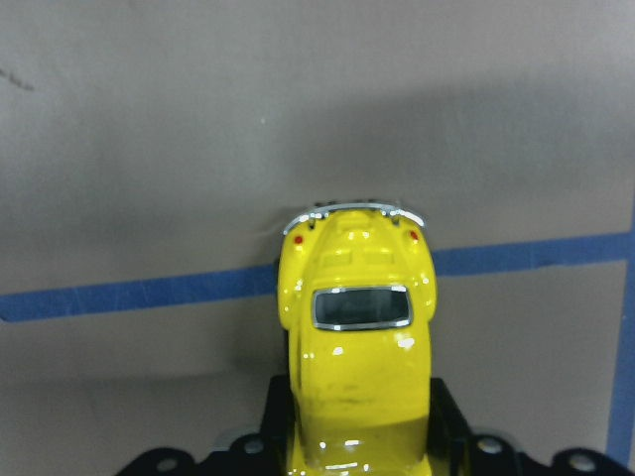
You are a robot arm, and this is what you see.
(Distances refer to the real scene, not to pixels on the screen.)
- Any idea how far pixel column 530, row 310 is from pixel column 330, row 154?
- 9.1 cm
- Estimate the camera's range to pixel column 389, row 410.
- 12.8 cm
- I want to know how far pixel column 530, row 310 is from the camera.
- 16.4 cm
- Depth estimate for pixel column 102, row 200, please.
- 14.5 cm
